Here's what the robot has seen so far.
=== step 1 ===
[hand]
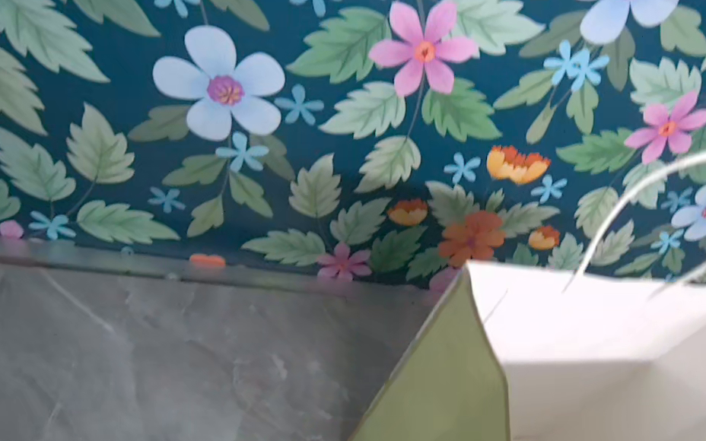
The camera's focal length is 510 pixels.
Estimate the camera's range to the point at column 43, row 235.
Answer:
~51.4 centimetres
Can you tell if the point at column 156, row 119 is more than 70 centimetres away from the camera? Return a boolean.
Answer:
False
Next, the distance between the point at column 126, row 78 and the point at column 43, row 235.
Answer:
~18.9 centimetres
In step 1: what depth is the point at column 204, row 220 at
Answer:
~50.5 centimetres
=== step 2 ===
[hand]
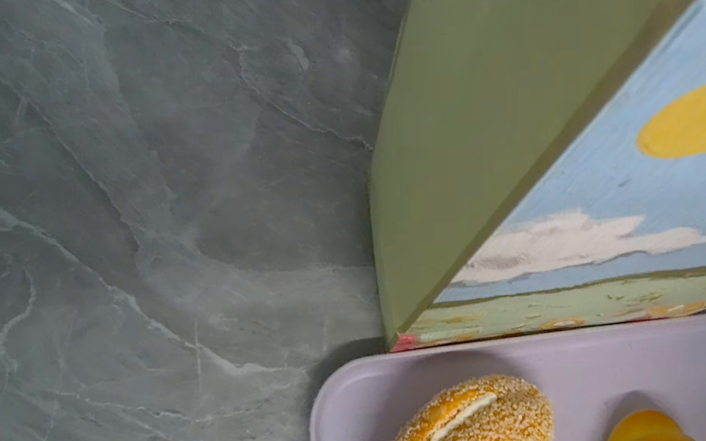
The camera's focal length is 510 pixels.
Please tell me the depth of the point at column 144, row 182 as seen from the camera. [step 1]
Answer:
~47.1 centimetres
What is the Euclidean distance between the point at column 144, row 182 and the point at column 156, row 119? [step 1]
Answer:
~6.5 centimetres
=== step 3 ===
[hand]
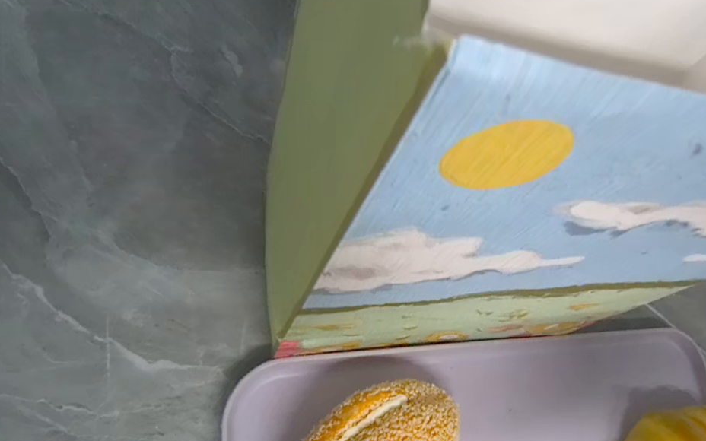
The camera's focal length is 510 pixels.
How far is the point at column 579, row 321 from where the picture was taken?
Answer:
~31.7 centimetres
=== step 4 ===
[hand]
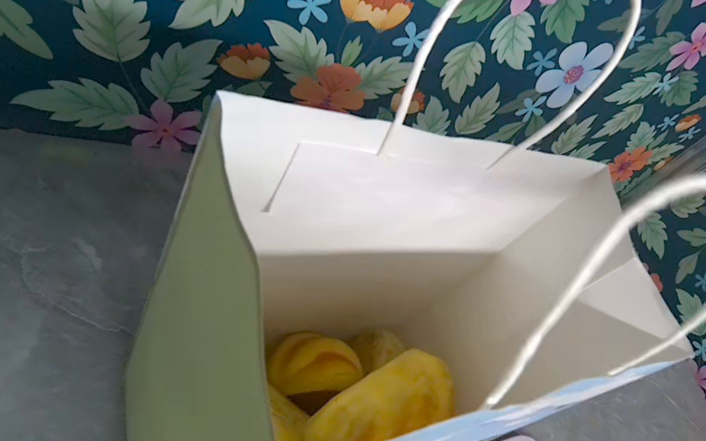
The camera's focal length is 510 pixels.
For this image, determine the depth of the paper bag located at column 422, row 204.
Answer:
~25.9 centimetres
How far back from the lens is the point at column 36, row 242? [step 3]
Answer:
~31.8 centimetres
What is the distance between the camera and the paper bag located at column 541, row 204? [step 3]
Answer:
~13.8 centimetres
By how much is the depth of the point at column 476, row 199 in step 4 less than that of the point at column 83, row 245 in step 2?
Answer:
4.7 centimetres
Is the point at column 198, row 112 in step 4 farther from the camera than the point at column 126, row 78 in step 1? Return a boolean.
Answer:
True
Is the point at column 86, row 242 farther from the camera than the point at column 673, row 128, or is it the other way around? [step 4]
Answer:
The point at column 673, row 128
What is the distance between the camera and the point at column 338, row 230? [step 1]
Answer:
~51.7 centimetres
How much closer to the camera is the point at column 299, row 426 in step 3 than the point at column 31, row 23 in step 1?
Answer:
7.2 centimetres
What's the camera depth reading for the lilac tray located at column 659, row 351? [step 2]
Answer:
~31.3 centimetres
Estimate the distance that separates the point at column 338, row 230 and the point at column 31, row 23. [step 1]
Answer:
~26.1 centimetres
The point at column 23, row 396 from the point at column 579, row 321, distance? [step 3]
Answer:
~31.4 centimetres
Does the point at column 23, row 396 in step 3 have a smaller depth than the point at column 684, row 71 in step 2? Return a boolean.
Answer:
False
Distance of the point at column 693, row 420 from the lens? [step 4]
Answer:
~61.6 centimetres
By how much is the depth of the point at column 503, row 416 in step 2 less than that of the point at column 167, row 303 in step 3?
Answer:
7.4 centimetres
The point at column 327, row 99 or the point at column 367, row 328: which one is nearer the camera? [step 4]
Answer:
The point at column 367, row 328
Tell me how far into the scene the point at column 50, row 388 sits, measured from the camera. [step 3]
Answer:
~29.1 centimetres
